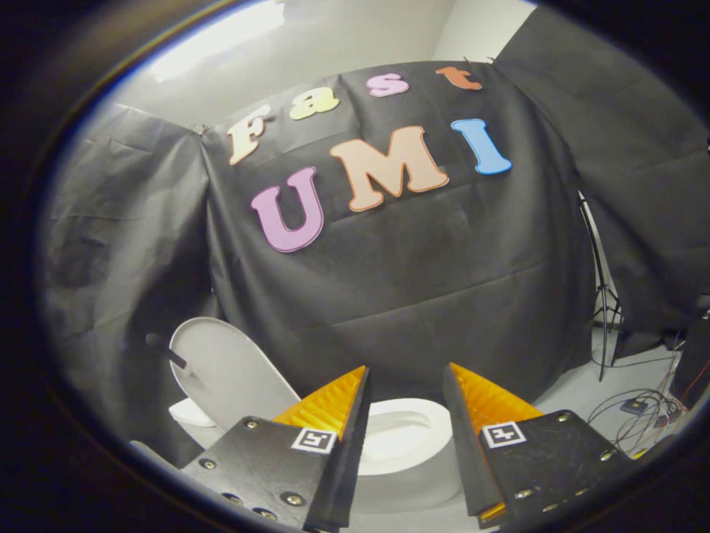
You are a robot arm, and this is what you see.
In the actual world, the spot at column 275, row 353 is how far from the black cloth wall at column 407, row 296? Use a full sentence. A straight line from the spot at column 275, row 353 to the black cloth wall at column 407, row 296 would be 0.576 m long.
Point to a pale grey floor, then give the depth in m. column 592, row 392, 0.514 m
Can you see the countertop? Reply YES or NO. NO
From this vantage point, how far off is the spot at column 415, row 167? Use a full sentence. In this image, the depth of the spot at column 415, row 167 is roughly 0.746 m.
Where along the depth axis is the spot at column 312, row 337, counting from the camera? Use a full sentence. The distance from the camera to the spot at column 312, row 337 is 0.827 m.
